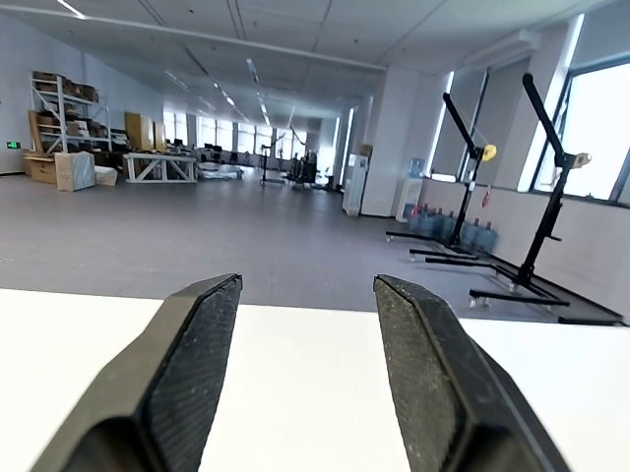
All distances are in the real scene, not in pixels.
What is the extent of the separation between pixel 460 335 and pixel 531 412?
1.7 centimetres

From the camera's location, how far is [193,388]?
0.066 meters

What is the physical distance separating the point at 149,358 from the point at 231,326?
1.40 inches

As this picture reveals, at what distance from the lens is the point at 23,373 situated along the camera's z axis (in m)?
0.319

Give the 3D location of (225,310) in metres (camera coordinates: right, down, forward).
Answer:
(-0.026, 0.015, 0.086)

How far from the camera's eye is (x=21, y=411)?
0.276m

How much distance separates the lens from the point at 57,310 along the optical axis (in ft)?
1.430

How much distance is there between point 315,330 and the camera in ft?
1.551

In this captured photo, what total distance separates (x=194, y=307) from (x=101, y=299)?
1.689 feet

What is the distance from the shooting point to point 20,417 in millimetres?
270

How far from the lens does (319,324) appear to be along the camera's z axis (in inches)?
19.29

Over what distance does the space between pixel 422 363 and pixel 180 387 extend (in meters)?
0.051

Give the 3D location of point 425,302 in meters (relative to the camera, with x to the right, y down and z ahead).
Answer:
(0.027, 0.011, 0.073)

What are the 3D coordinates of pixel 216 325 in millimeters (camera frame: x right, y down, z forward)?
(-26, 18, 79)

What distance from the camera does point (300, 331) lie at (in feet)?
1.523

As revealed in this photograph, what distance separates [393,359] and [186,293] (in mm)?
58

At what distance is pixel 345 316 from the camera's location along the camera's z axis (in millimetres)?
525

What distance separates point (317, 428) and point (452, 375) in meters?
0.294
